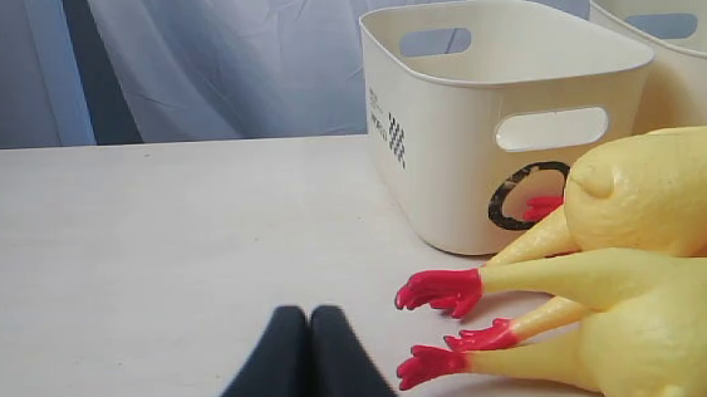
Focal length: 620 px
[request] Would the left-right distance between the red feet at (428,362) and the chicken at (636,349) start shrinking if the red feet rolled toward the right of the picture?
[reply] yes
[request] If this photo were turned upside down, would the red feet show up to the right or left of the chicken?
[reply] right
